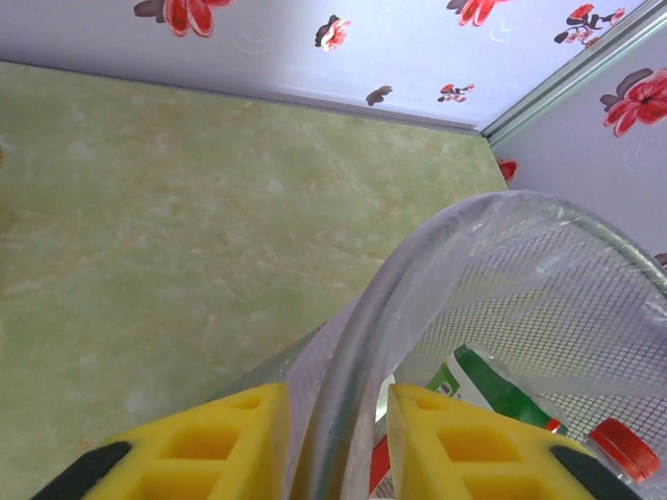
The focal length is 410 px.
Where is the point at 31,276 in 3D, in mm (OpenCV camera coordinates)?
(-223, 20, 299)

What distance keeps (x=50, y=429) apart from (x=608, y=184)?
30.51 inches

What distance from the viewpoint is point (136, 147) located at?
384 millimetres

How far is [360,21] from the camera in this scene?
17.88 inches

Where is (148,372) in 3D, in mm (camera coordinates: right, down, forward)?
(-143, 95, 314)

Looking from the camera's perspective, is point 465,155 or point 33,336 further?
point 465,155

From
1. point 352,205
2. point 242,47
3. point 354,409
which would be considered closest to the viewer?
point 354,409

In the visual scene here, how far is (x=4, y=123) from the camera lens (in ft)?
1.088

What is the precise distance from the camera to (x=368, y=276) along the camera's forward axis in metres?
0.469

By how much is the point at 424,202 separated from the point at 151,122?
361mm

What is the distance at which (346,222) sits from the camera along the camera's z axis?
0.486m

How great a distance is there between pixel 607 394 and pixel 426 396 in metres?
0.186

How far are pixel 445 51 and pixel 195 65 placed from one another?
323 mm

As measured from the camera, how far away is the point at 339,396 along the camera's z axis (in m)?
0.080

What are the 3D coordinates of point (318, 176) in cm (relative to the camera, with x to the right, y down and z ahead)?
(-1.8, -8.8, 49.2)

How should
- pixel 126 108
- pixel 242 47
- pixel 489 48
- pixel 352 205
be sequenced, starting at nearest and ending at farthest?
pixel 126 108, pixel 242 47, pixel 352 205, pixel 489 48

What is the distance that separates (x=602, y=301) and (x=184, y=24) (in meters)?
0.414

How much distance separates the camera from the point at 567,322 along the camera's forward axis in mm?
204

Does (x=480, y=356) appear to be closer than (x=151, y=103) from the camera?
Yes

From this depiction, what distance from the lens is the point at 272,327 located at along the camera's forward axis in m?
0.383

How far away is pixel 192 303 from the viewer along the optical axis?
0.353 meters

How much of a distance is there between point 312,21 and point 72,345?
0.382 m

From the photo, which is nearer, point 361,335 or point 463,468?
point 463,468
